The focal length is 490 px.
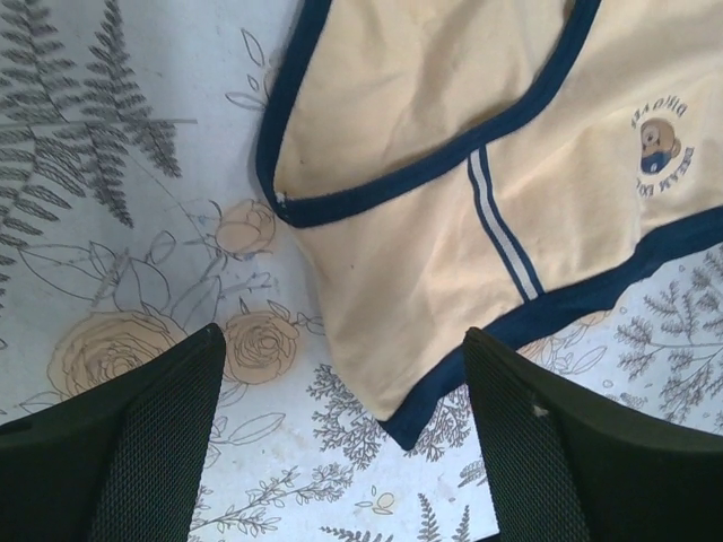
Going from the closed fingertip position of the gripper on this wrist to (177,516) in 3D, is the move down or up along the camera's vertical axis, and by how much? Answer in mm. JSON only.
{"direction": "down", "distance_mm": 35}

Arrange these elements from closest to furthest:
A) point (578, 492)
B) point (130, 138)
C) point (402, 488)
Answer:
point (578, 492) < point (130, 138) < point (402, 488)

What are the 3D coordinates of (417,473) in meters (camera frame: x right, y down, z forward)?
(0.023, 0.084, 0.200)

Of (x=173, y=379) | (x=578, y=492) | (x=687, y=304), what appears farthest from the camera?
(x=687, y=304)

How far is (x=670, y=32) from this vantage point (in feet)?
0.619

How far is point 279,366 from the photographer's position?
16.4cm

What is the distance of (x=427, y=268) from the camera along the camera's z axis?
168 mm

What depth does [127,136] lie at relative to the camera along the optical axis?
13.0 centimetres

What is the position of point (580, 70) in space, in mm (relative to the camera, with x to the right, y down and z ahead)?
(77, -71, 173)

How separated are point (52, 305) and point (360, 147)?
0.102m

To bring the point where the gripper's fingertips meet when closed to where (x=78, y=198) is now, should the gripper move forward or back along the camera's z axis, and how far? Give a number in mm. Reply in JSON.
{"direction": "back", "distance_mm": 20}

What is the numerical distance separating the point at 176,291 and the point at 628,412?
12.0 cm

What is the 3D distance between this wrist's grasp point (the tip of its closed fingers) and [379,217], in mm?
39

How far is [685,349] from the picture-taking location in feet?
0.805

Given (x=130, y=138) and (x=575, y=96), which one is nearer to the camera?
(x=130, y=138)

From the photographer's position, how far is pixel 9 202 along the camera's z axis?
124mm

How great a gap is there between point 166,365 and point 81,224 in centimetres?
5.2

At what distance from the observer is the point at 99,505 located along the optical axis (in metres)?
0.074

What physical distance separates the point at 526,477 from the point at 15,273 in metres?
0.137

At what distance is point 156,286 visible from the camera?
0.468 ft

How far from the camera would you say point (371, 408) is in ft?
0.536

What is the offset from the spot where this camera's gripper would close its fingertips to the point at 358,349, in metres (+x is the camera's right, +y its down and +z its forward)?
(0.004, 0.005, 0.011)

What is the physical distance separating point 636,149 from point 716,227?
59 millimetres

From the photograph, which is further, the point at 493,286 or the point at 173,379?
the point at 493,286

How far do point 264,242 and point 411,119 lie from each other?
0.062m

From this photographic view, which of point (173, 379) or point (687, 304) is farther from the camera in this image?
point (687, 304)

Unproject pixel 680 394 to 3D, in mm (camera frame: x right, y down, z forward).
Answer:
(167, 65, 254)
